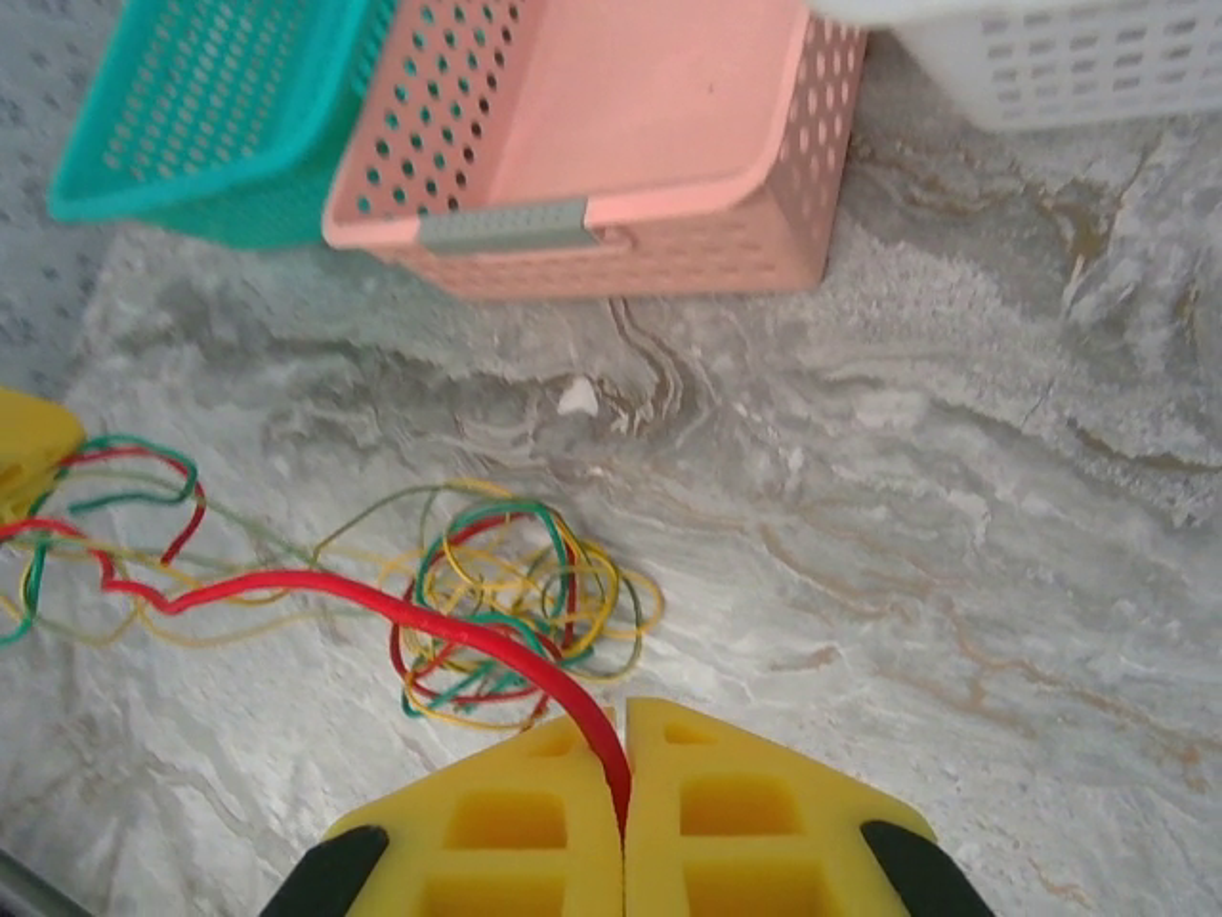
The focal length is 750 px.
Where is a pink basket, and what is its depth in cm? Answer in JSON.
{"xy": [548, 148], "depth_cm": 38.7}
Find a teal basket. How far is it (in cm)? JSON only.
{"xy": [222, 106], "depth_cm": 50.8}
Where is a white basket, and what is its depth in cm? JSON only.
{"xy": [1024, 65], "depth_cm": 21.6}
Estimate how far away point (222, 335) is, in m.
0.502
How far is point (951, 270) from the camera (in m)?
0.265
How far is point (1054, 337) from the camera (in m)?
0.241
